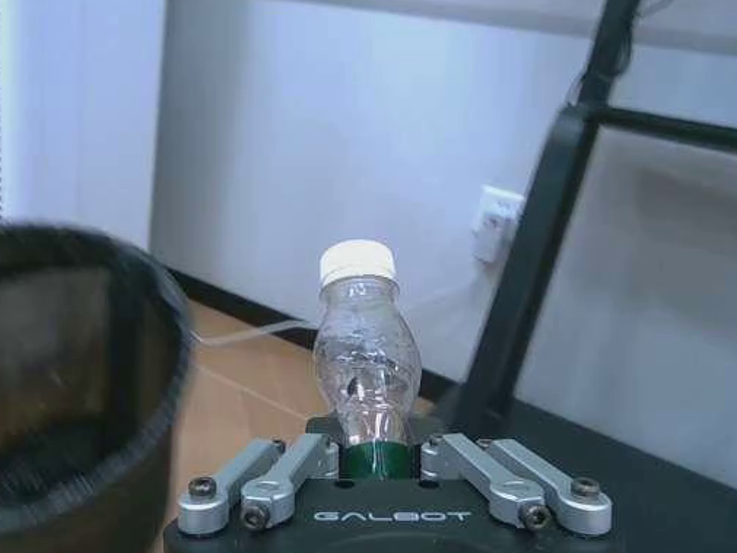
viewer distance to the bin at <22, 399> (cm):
44.5
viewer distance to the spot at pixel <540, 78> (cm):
95.1
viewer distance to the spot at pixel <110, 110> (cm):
89.3
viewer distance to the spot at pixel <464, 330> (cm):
109.8
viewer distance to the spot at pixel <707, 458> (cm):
95.3
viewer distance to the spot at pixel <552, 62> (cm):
93.8
